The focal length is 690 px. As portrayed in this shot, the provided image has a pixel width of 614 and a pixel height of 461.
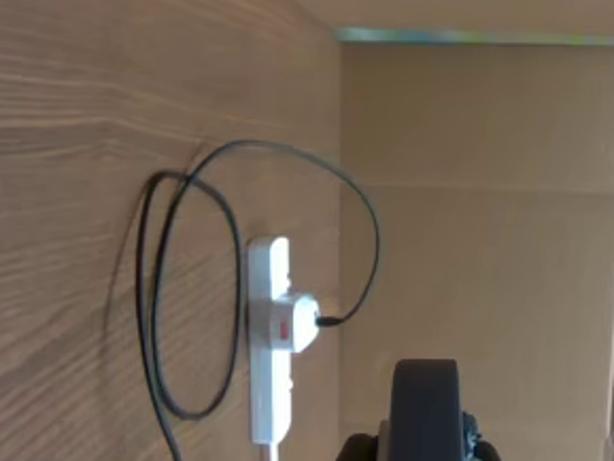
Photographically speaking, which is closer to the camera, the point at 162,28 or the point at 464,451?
the point at 464,451

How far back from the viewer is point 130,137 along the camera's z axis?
1.525 ft

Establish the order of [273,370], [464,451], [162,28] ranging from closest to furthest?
[464,451] → [162,28] → [273,370]

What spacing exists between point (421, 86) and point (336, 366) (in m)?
0.444

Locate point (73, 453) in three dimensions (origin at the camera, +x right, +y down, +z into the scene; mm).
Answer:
(-128, 125, 416)

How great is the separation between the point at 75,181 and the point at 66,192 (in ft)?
0.035

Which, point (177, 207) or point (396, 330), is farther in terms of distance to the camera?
point (396, 330)

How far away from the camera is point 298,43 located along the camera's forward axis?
0.824m

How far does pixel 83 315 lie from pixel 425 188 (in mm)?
692

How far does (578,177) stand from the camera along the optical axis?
0.971m

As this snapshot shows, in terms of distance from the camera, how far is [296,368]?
854mm

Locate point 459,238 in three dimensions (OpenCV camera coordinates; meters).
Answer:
(0.233, 0.013, 1.028)

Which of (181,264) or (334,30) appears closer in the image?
(181,264)

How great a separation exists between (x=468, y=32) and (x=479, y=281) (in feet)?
1.205

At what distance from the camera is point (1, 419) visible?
36.0 cm

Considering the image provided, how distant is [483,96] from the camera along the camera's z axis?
39.21 inches

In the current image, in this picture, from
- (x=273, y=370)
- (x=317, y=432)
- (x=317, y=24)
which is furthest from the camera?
(x=317, y=432)

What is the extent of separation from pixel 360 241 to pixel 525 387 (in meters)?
0.342

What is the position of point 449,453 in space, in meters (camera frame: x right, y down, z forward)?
(0.014, 0.023, 0.068)

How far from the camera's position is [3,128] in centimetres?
35.4

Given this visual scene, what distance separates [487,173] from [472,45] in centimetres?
19.0

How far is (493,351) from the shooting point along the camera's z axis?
40.73 inches

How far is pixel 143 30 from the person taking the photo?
0.475 metres
